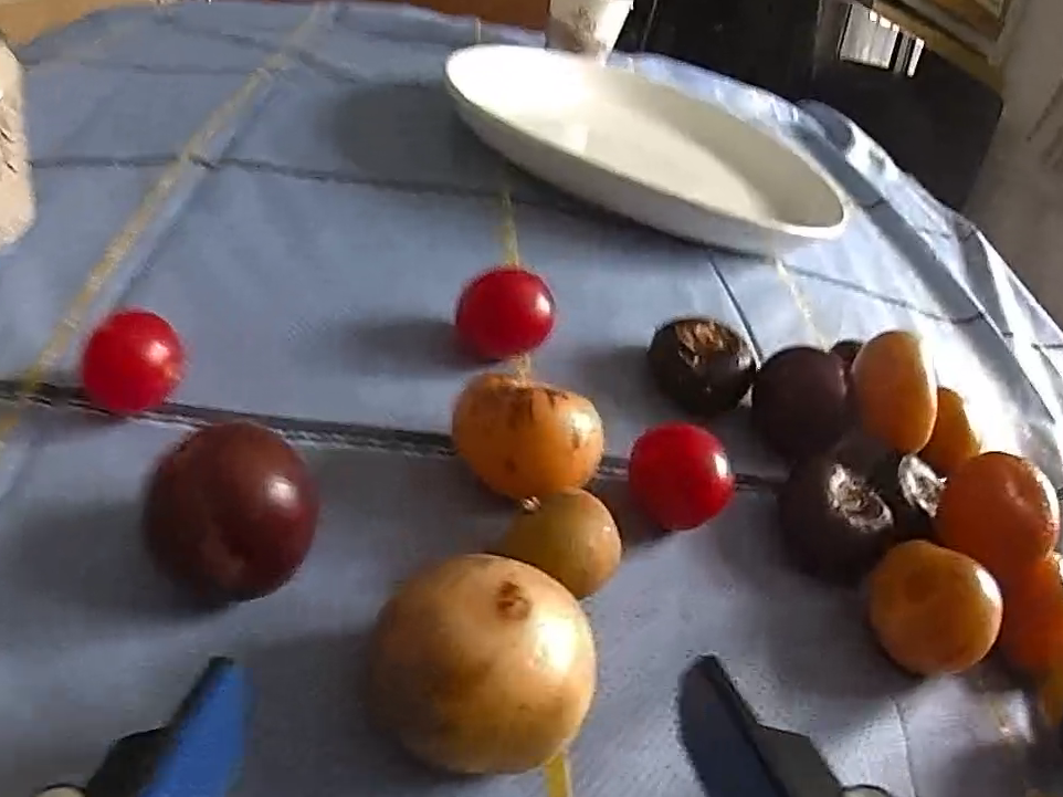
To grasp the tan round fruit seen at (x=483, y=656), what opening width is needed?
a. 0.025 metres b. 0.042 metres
b

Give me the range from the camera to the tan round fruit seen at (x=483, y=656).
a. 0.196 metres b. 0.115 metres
b

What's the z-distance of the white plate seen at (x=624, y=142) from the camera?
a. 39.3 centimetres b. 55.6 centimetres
a

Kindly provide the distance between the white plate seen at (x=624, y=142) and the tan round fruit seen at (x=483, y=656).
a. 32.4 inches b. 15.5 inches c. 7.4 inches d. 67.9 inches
b

